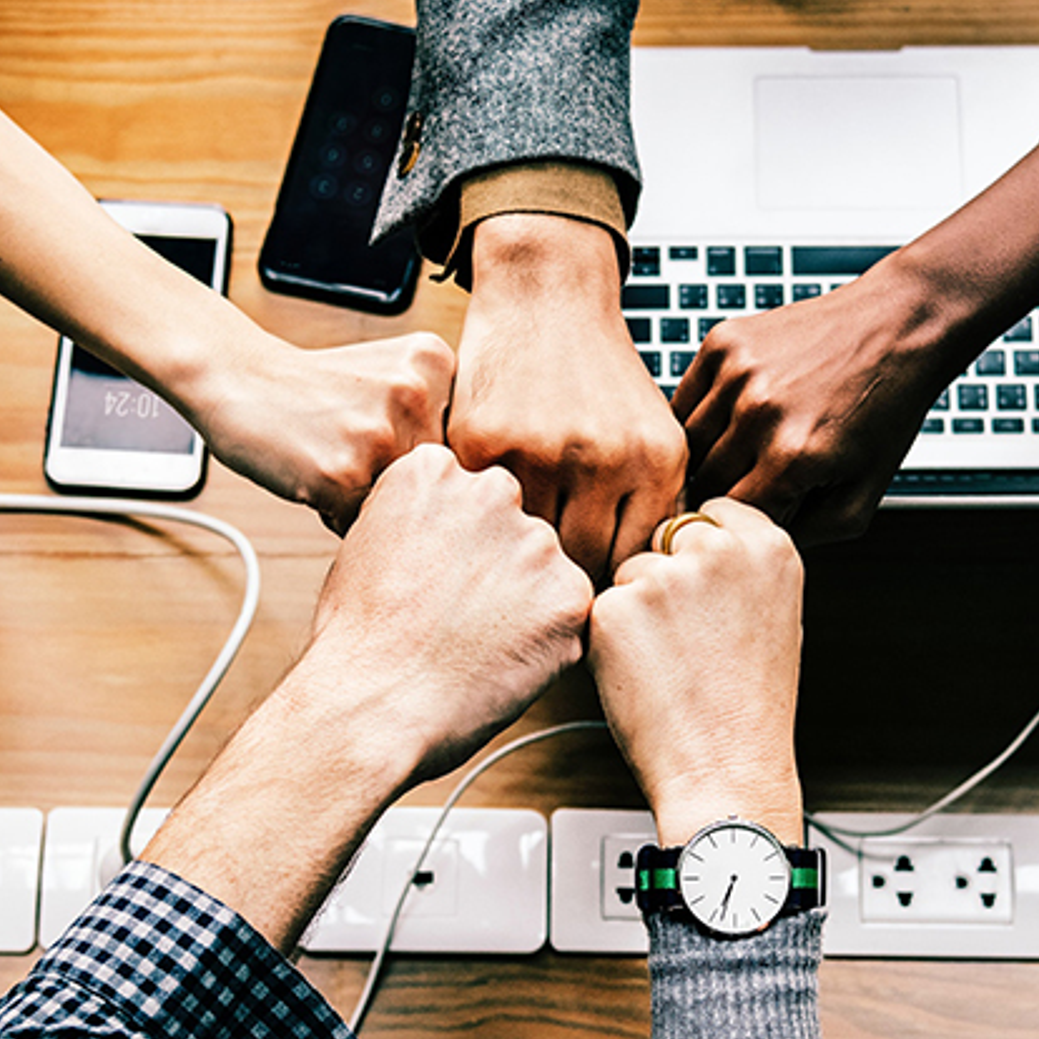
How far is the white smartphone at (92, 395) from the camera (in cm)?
94.7
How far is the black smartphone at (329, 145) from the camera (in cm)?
96.8
